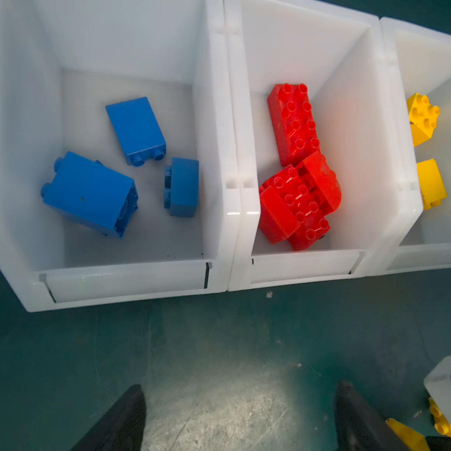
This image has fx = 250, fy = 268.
tool tip to the containers at (232, 156), distance please
Answer:
I'd put it at 106 mm.
